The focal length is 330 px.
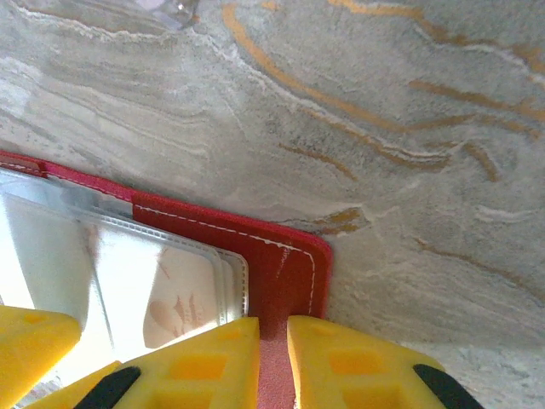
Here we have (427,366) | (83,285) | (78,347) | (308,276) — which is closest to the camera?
(427,366)

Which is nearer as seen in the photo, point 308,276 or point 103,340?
point 308,276

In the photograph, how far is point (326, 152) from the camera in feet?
0.229

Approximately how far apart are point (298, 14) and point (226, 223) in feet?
0.167

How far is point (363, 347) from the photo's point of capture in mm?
71

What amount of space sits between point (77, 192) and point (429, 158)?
0.341ft

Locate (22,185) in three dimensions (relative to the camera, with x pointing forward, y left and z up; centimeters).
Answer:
(11.5, 8.8, 0.7)

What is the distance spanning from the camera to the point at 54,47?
0.090m

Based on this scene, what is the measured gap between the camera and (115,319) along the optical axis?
0.390 feet

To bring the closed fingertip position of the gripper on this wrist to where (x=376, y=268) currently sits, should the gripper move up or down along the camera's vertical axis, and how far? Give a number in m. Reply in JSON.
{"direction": "up", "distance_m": 0.021}

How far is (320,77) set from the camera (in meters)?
0.064

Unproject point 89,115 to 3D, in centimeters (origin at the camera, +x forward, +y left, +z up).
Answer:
(9.5, 5.3, 2.6)

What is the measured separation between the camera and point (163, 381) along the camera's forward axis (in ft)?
0.196

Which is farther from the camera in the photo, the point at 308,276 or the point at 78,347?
the point at 78,347

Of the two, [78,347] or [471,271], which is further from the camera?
[78,347]

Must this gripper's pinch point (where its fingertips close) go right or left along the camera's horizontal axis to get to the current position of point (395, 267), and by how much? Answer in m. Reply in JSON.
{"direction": "right", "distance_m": 0.026}

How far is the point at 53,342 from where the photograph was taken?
0.119m

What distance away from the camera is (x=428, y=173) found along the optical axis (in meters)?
0.063

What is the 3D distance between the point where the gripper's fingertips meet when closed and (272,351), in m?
0.008

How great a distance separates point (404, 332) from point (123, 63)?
0.096m

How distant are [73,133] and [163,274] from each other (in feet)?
0.169

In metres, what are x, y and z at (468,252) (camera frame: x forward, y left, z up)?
(0.066, -0.039, -0.010)

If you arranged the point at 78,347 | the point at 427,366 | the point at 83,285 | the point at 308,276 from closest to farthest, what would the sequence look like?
the point at 427,366 → the point at 308,276 → the point at 83,285 → the point at 78,347

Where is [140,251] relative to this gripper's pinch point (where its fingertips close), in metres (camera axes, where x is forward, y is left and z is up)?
(0.006, 0.041, 0.021)

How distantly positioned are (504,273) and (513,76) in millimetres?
37

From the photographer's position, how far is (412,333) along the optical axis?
0.080 meters
